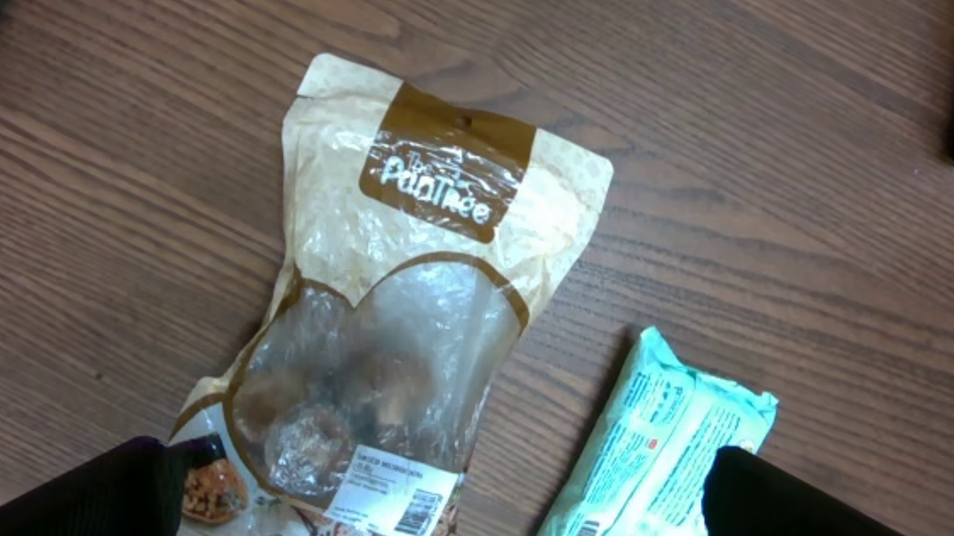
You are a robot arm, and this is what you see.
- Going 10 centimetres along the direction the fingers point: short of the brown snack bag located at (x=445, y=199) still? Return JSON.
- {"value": true}
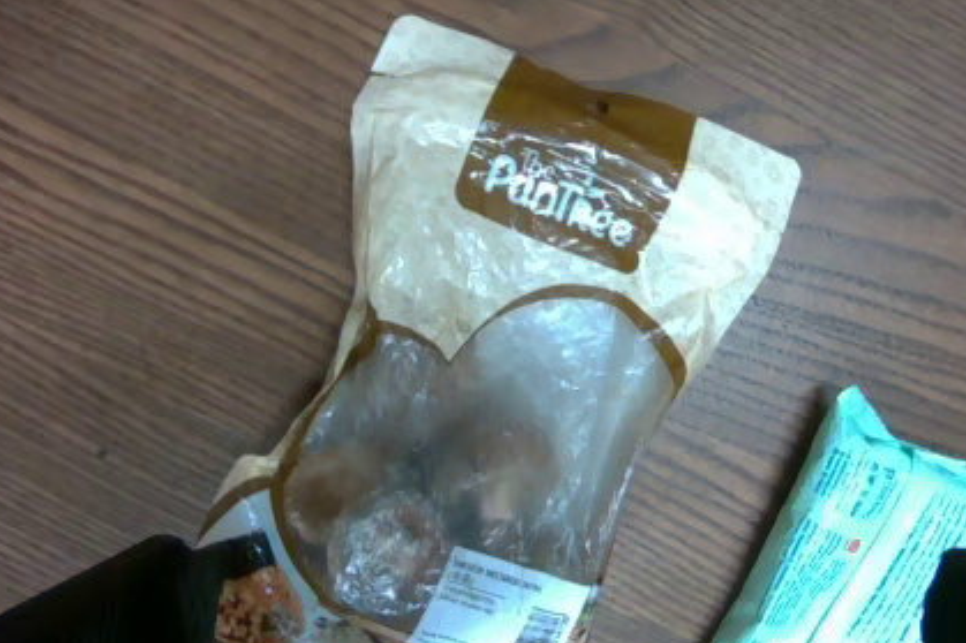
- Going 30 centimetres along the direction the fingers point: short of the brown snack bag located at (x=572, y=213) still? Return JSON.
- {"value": false}
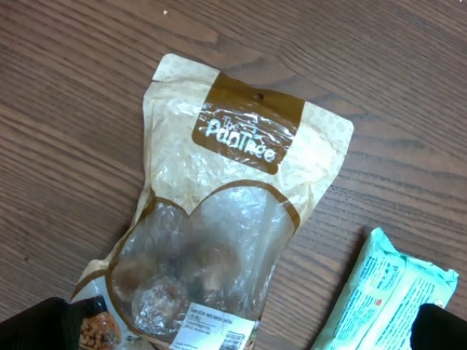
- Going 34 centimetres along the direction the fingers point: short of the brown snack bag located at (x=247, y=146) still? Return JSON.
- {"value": false}
